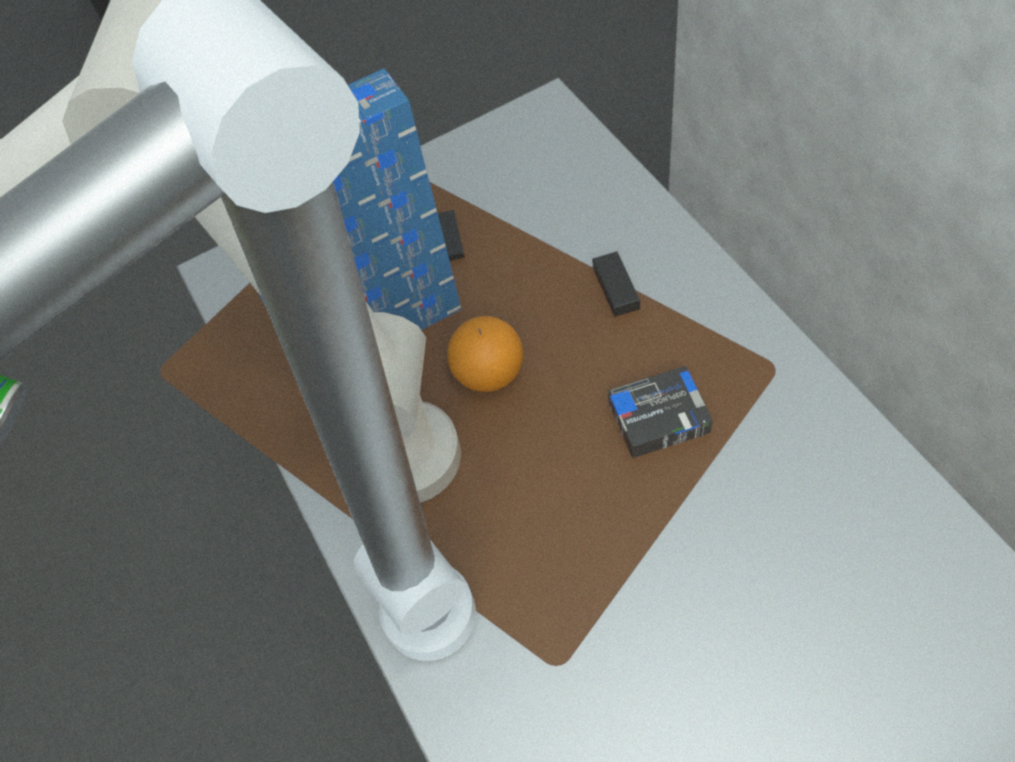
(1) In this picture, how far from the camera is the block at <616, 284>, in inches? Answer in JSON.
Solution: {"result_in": 43.2}
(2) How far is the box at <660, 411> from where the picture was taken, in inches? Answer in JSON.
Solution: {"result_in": 39.2}
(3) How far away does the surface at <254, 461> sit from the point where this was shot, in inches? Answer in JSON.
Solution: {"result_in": 82.0}
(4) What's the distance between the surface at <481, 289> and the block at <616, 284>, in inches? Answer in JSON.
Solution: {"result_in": 6.3}
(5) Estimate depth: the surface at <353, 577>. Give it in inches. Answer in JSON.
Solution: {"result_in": 38.1}
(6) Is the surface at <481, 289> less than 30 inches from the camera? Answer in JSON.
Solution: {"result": false}
